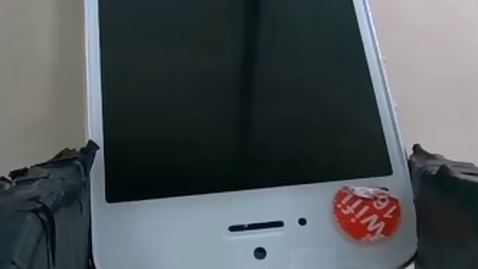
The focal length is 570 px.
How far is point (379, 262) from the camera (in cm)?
9.3
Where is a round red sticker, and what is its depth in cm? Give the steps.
Position in the image: (372, 212)
Edge pixels: (333, 215), (402, 215)
Apparent span = 402 - 333 = 69 px
Actual span ≈ 1.1 cm
Distance = focal length * actual span / apparent span = 570 * 1.1 / 69 = 9.1 cm
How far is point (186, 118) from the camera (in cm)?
10.3
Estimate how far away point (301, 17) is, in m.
0.11
